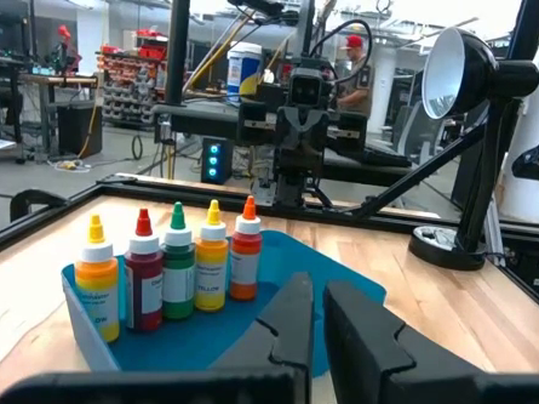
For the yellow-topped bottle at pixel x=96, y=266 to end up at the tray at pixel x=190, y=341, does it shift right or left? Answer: Right
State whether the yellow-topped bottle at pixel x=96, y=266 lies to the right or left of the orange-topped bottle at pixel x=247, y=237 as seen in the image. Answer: Left
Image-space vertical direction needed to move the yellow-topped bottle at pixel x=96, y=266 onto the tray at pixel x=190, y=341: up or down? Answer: Down
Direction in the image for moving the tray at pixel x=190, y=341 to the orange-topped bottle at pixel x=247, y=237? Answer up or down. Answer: Up
